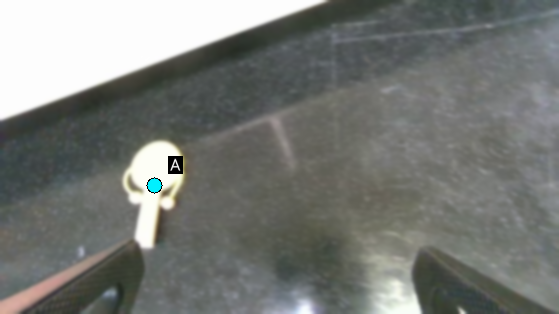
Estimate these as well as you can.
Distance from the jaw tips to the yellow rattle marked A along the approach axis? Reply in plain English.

0.153 meters forward.

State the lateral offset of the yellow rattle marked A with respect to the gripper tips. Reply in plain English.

Looks like 0.122 meters to the left.

